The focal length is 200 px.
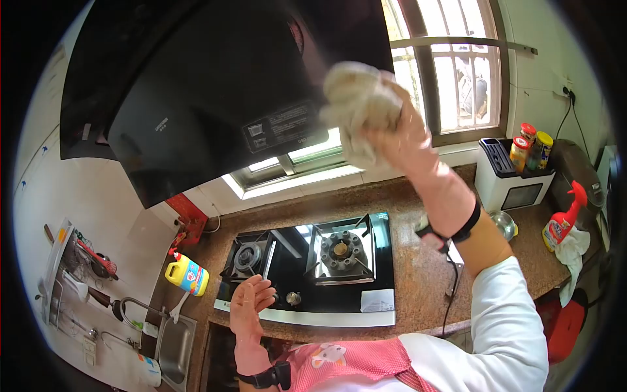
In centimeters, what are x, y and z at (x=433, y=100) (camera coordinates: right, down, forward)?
(37.5, -34.0, 50.8)

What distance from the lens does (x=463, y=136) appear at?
0.575 m

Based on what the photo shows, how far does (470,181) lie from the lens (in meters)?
0.629

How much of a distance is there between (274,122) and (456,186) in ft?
0.853

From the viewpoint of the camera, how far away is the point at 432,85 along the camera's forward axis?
472 mm

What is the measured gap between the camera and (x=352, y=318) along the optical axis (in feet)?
1.659

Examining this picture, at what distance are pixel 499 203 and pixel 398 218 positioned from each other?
0.420 meters

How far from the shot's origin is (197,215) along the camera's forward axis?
1017mm

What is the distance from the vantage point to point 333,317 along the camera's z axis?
1.717ft

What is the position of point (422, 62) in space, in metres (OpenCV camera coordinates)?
(0.310, -0.422, 0.420)

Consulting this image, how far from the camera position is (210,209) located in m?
0.992

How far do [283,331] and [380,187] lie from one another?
2.045ft

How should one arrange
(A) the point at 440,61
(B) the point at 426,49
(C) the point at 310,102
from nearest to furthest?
(C) the point at 310,102, (B) the point at 426,49, (A) the point at 440,61

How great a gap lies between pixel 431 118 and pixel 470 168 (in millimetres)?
263

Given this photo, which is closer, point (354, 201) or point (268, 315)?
point (268, 315)

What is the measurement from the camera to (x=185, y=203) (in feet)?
3.193

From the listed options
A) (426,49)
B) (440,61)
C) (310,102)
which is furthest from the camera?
(440,61)

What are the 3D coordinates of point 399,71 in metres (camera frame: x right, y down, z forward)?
(0.299, -0.494, 0.577)

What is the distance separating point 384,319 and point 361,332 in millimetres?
78

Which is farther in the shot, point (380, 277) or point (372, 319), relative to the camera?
point (380, 277)

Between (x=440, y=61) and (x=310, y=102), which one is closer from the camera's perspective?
(x=310, y=102)

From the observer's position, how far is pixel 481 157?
0.501 m

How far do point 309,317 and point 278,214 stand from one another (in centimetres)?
49.4
